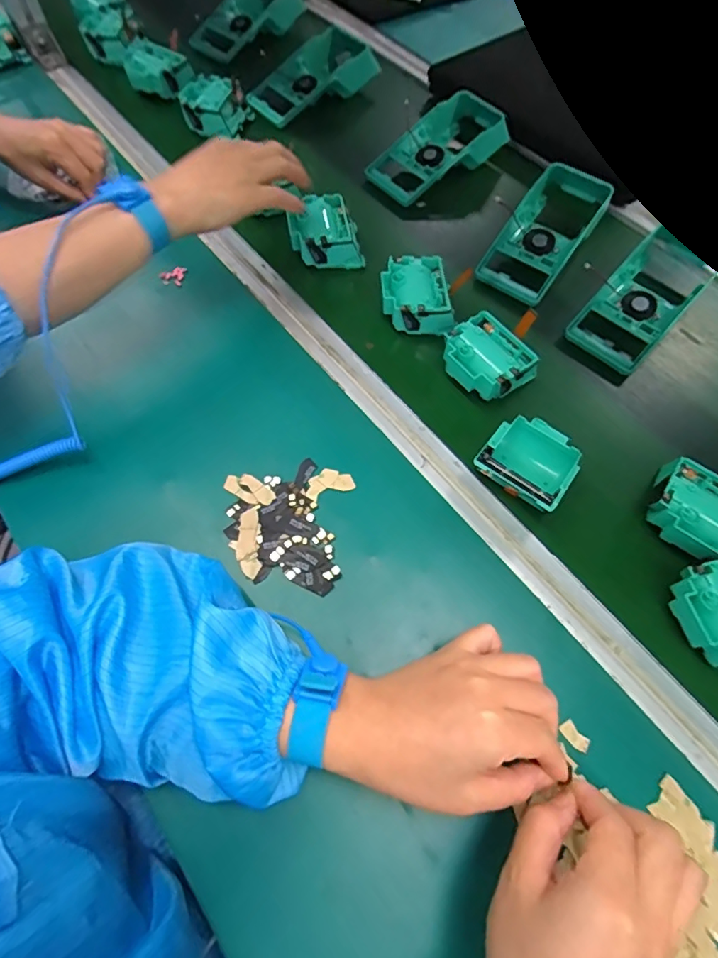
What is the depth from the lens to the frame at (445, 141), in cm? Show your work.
Opposite edges: (387, 195), (492, 106)
Real size across the line of sight ~ 17.8 cm
Size in pixels = sqrt((492 - 387)**2 + (195 - 106)**2) = 138 px
Focal length ~ 480 px
Distance from the camera = focal length * real size / size in pixels = 480 * 17.8 / 138 = 61.9 cm
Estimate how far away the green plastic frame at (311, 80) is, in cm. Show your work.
Opposite edges: (268, 121), (360, 42)
Real size across the line of sight ~ 17.4 cm
Size in pixels = sqrt((360 - 268)**2 + (121 - 42)**2) = 121 px
Distance from the camera = focal length * real size / size in pixels = 480 * 17.4 / 121 = 69.0 cm
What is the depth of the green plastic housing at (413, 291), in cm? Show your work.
Opposite edges: (417, 256), (417, 335)
Real size across the line of sight ~ 8.1 cm
Size in pixels = 335 - 256 = 79 px
Distance from the camera = focal length * real size / size in pixels = 480 * 8.1 / 79 = 49.2 cm
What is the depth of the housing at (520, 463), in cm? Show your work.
Opposite edges: (491, 435), (569, 487)
Real size across the line of sight ~ 8.0 cm
Size in pixels = sqrt((569 - 491)**2 + (487 - 435)**2) = 94 px
Distance from the camera = focal length * real size / size in pixels = 480 * 8.0 / 94 = 40.9 cm
